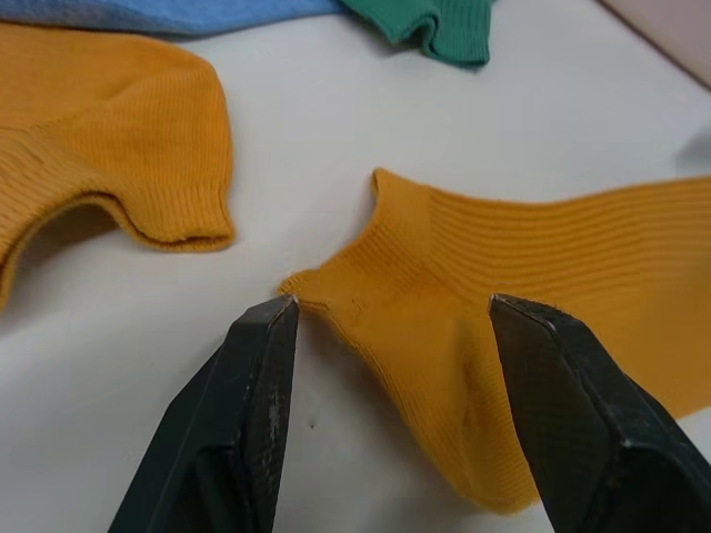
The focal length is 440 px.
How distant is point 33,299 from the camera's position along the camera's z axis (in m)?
0.092

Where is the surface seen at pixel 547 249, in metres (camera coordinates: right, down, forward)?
(0.058, -0.004, 0.132)

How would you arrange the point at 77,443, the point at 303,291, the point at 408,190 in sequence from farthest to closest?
the point at 408,190 > the point at 303,291 > the point at 77,443

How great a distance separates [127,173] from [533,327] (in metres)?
0.098

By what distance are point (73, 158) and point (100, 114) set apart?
0.019 meters

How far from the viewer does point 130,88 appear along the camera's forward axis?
0.382 ft

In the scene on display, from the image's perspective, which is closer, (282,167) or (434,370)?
(434,370)

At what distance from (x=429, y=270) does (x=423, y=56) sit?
0.402 feet

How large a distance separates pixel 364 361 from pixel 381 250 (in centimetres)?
2.9

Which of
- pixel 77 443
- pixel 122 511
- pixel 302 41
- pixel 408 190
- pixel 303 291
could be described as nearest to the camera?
pixel 122 511

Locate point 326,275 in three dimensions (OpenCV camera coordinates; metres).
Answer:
(-0.007, 0.003, 0.108)

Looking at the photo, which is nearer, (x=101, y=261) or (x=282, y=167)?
(x=101, y=261)

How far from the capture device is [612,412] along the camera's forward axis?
2.25 inches

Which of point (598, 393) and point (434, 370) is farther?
point (434, 370)

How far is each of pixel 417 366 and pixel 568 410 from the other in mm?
36

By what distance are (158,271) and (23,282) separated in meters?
0.027

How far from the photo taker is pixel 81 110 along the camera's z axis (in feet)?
0.361

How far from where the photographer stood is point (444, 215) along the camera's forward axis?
12.9cm

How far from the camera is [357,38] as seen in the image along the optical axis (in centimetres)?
18.6

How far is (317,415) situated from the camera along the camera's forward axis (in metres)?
0.097

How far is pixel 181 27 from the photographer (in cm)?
14.8

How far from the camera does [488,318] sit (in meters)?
0.115

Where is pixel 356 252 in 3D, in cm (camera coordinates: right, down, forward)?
(0.0, -0.3, 11.1)
